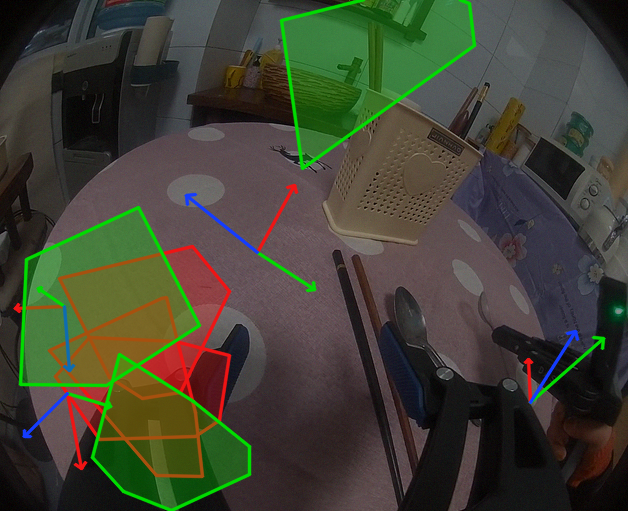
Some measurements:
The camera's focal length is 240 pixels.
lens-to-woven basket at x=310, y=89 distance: 622 mm
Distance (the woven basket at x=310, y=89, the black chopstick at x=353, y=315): 739 mm
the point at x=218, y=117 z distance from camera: 670 mm
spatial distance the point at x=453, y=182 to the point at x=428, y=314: 152 mm
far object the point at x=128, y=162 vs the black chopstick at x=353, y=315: The point at x=128, y=162
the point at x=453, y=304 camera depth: 252 mm
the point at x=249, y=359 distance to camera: 143 mm
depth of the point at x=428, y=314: 225 mm
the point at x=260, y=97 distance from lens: 713 mm
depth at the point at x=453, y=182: 232 mm
